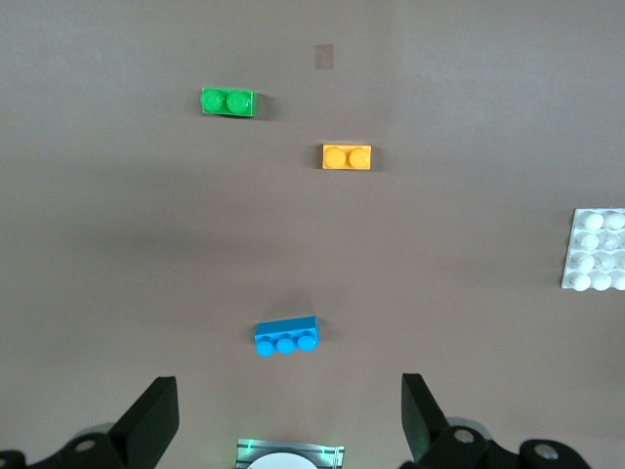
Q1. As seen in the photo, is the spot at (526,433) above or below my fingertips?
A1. below

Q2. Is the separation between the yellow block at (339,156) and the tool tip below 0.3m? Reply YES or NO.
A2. NO

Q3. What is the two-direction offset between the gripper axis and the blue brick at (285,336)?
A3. 0.036m left, then 0.122m down

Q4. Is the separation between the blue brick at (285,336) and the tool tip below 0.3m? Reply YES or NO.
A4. NO

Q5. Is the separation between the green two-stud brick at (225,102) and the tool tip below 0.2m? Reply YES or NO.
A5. NO

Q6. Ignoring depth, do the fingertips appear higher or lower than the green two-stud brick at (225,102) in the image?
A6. lower

